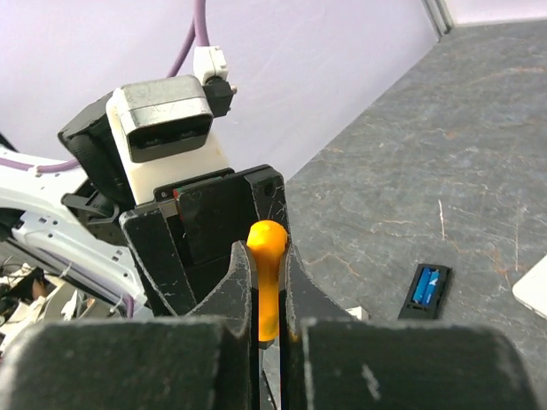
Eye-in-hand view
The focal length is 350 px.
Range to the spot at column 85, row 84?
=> I'd say 63.3 centimeters.
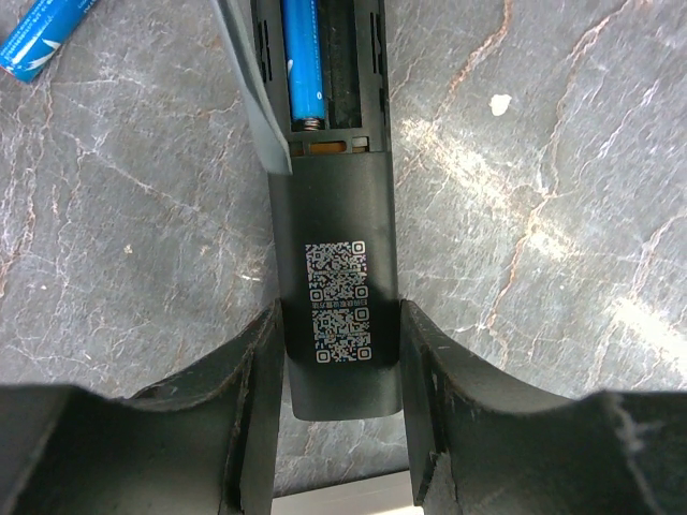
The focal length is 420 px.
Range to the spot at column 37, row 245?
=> I'd say 14.4 centimeters.
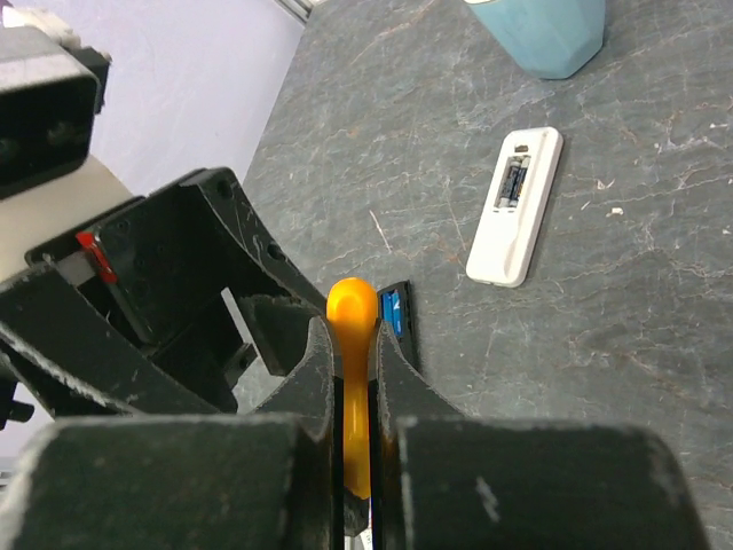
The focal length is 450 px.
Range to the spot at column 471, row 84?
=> I'd say 45.2 centimeters.
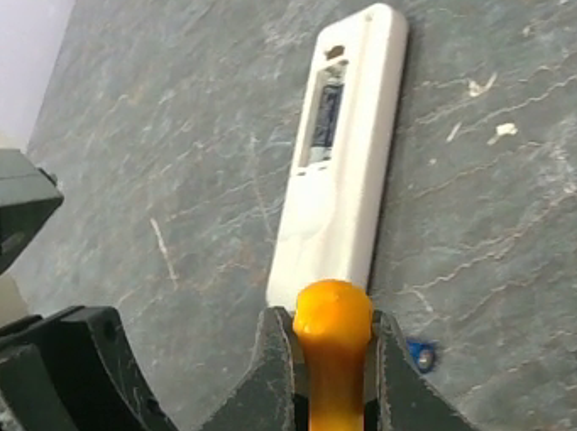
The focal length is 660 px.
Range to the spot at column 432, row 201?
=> I'd say 23.9 centimeters.
